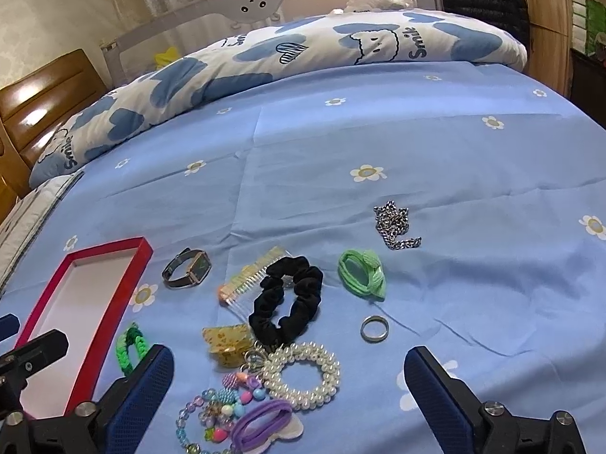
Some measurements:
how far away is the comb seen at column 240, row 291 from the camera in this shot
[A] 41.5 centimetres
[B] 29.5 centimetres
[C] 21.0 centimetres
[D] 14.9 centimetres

[B] 29.5 centimetres

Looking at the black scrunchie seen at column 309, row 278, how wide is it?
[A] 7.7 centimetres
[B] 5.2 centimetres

[B] 5.2 centimetres

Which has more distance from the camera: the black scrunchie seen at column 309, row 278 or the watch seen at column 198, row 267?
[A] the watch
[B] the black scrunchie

[A] the watch

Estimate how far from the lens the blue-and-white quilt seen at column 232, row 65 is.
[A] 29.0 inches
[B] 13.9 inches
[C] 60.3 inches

[A] 29.0 inches

